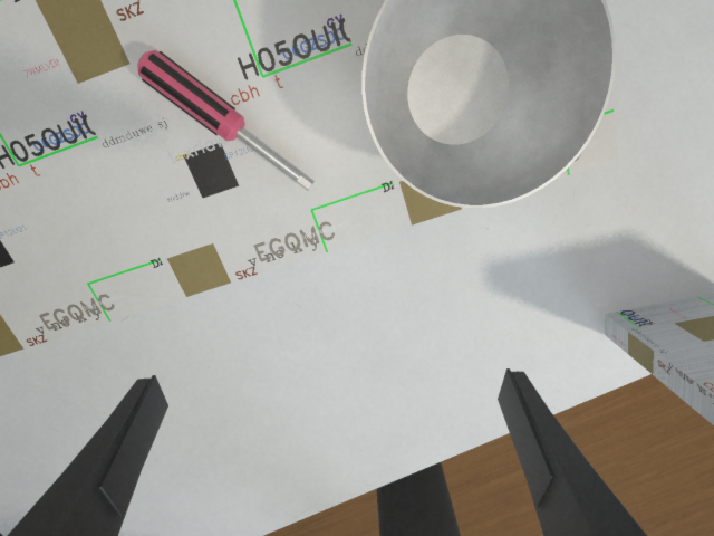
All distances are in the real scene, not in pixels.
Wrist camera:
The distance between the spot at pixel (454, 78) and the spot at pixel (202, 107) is 15.9 cm.
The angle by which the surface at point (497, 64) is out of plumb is 89°.
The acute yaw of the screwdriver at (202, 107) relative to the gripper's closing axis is 38°.
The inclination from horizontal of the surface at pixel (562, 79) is 63°.
